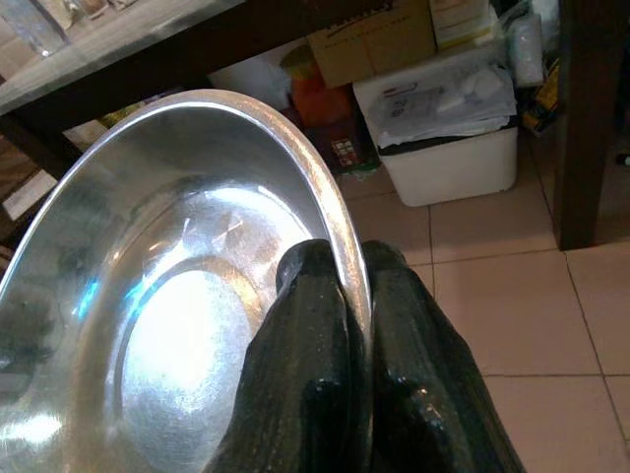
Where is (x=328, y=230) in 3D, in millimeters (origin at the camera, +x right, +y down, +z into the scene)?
(3, 0, 82)

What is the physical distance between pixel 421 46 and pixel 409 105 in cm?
17.4

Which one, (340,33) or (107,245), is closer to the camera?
(107,245)

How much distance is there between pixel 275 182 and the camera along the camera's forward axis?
5.16 inches

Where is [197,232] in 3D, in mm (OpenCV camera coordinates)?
(-47, 0, 160)

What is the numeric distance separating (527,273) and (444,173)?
298 mm

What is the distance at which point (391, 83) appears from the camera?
3.431ft

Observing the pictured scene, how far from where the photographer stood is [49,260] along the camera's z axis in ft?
0.550

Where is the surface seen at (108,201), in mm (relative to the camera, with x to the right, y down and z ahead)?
(-87, -13, 166)

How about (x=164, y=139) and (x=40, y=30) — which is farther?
(x=40, y=30)

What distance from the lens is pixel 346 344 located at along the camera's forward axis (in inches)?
2.49

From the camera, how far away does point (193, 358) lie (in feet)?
0.466

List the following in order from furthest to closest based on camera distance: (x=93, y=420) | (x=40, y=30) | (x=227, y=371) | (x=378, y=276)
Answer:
(x=40, y=30) → (x=93, y=420) → (x=227, y=371) → (x=378, y=276)

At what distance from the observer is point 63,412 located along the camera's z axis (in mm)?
160

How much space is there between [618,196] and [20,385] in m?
1.094

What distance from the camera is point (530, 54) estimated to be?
888mm

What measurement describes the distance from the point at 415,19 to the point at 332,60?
229 millimetres

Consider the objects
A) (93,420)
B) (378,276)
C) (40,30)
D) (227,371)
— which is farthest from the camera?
(40,30)

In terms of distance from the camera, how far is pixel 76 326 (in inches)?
6.75

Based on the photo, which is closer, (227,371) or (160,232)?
(227,371)

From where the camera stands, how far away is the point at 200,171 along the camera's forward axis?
0.153 m

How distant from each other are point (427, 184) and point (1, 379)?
0.979 metres

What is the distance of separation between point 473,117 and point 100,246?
2.810 ft
